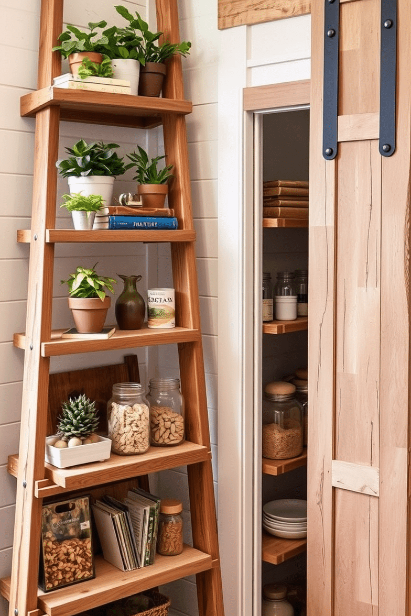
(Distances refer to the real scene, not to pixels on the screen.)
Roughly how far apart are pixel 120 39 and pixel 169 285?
88 centimetres

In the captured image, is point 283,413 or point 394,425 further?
point 283,413

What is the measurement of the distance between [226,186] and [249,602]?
1373 mm

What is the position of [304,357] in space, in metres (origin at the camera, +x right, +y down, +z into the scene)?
(0.39, 0.19, 2.97)

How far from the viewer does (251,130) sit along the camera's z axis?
2.44 m

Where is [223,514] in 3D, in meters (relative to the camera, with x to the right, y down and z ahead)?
(0.06, 0.69, 2.56)

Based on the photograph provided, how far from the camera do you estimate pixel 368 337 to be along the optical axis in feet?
7.13

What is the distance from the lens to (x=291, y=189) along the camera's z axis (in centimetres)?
260

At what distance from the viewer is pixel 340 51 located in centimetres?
216

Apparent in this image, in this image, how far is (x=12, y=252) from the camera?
2.30 m

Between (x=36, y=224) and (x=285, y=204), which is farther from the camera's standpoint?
(x=285, y=204)

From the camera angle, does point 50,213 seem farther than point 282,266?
No

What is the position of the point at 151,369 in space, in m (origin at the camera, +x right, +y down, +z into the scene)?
(-0.20, 0.22, 2.79)

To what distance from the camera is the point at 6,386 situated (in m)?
2.31

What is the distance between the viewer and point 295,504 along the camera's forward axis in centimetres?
287

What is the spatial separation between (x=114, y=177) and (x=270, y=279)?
68 cm

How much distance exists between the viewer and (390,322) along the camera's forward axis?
2127mm

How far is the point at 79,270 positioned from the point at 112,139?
62 centimetres

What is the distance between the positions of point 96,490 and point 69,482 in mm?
483

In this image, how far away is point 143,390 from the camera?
264 centimetres

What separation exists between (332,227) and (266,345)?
0.71 meters
